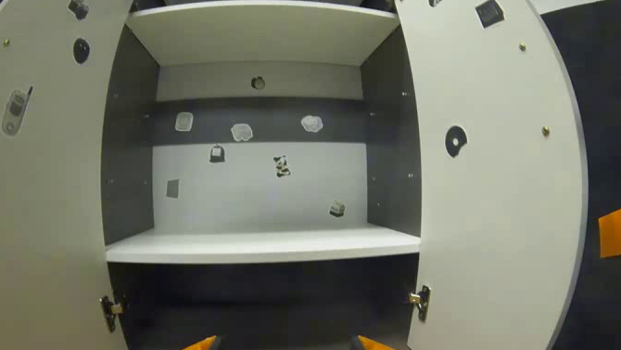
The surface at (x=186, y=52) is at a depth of 567 millimetres.
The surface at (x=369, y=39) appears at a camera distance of 558 millimetres.
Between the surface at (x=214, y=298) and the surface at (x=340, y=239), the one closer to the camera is the surface at (x=340, y=239).
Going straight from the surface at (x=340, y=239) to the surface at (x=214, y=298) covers 340 millimetres.
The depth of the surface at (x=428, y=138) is 390 millimetres.
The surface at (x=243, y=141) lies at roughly 641 millimetres from the camera.
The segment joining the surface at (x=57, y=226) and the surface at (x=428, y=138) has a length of 473 millimetres.
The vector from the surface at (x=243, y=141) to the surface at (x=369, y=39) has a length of 373 millimetres.
